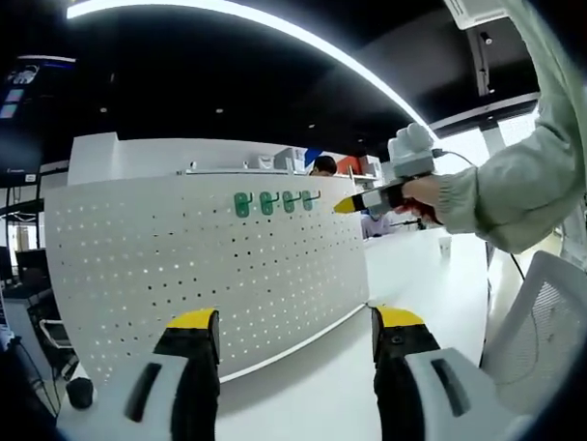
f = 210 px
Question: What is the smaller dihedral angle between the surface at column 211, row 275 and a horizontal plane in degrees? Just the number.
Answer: 90

